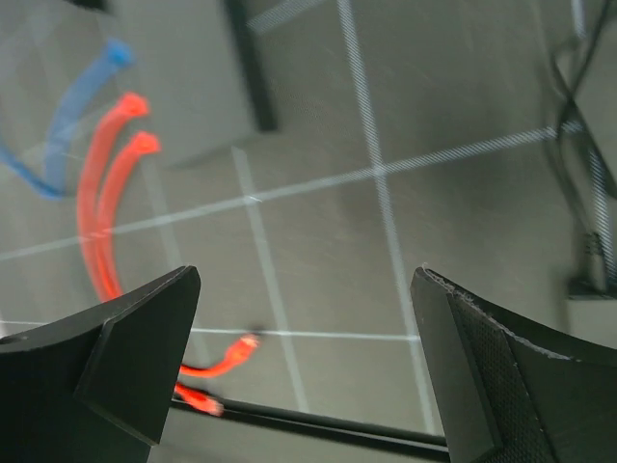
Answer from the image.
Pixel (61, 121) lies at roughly 39.8 cm from the camera.
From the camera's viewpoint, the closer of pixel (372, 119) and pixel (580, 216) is pixel (580, 216).
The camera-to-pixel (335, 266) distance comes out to 25.9 cm.
